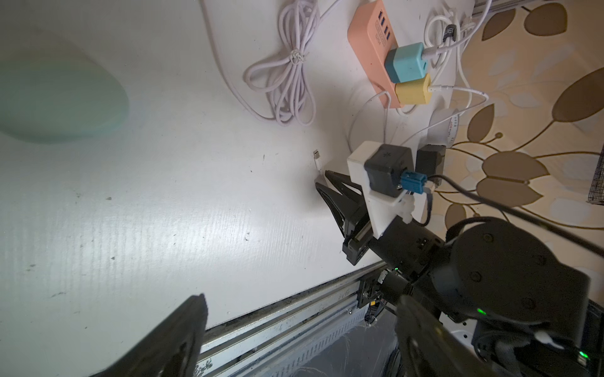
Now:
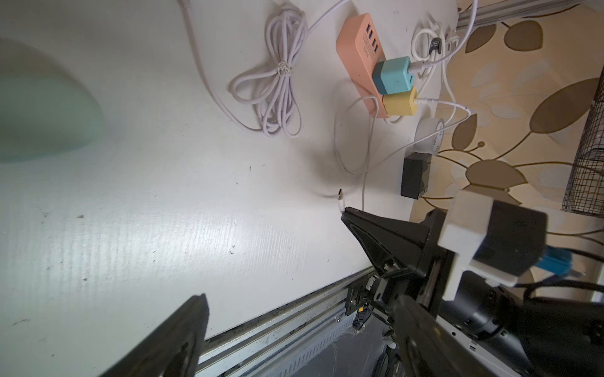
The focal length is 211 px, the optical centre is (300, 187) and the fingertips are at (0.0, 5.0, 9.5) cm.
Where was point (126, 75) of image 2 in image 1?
[149, 64]
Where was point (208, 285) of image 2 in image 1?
[224, 270]
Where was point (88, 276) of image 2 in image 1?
[116, 255]
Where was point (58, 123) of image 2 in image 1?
[91, 108]
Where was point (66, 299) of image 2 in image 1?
[97, 275]
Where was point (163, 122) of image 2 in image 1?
[182, 110]
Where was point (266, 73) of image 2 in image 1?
[279, 62]
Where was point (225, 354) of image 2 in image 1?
[240, 338]
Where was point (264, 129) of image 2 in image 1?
[277, 118]
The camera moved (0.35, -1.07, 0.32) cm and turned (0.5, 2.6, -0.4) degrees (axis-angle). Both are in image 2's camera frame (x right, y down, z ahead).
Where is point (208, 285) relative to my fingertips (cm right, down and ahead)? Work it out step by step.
Match in image 1: (224, 270)
Lens distortion: small
Corrected for the turn = (224, 270) rotated by (-0.5, -2.6, 0.4) degrees = (212, 273)
Disparity in y = 273 - 285 = -12 px
Pixels from centre = 273 - 187 = 86 px
Depth = (focal length * move down - pixels from centre * move ahead) / disparity = (211 * (-1.07) - 86 * 0.32) / (-12) = (-225.77 - 27.52) / (-12) = -253.29 / (-12) = 21.1 cm
Right of the camera: about -9.3 cm
Down from the camera: about 9.2 cm
From the fingertips = (right, down, depth) - fingertips = (-9.3, 9.2, 21.1) - (0.0, 5.0, 9.5) = (-9.3, 4.2, 11.6) cm
Would closing now pinch that exact spot? no
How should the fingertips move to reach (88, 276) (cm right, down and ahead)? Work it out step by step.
Match in image 1: (116, 255)
Lens distortion: small
Corrected for the turn = (116, 255) rotated by (-0.5, -2.6, 0.4) degrees = (97, 259)
Disparity in y = 259 - 276 = -17 px
Pixels from centre = 259 - 187 = 72 px
Depth = (focal length * move down - pixels from centre * move ahead) / disparity = (211 * (-1.07) - 72 * 0.32) / (-17) = (-225.77 - 23.04) / (-17) = -248.81 / (-17) = 14.6 cm
Right of the camera: about -14.7 cm
Down from the camera: about 5.8 cm
From the fingertips = (right, down, depth) - fingertips = (-14.7, 5.8, 14.6) - (0.0, 5.0, 9.5) = (-14.7, 0.8, 5.1) cm
Would closing now pinch that exact spot? no
